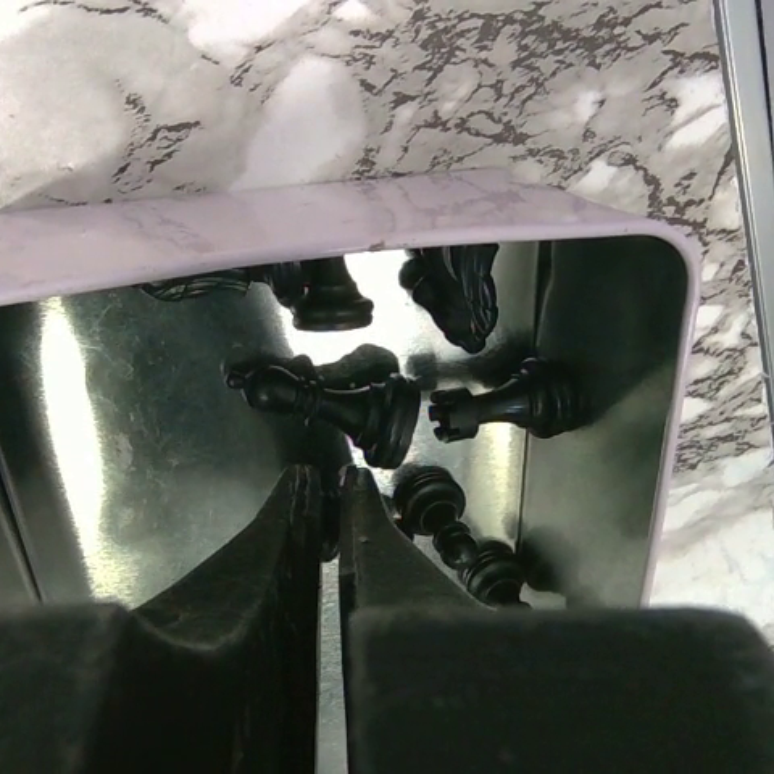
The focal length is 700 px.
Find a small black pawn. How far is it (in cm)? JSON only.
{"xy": [371, 411], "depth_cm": 14.1}
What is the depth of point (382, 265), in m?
0.140
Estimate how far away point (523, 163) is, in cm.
14.1
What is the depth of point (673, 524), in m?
0.198
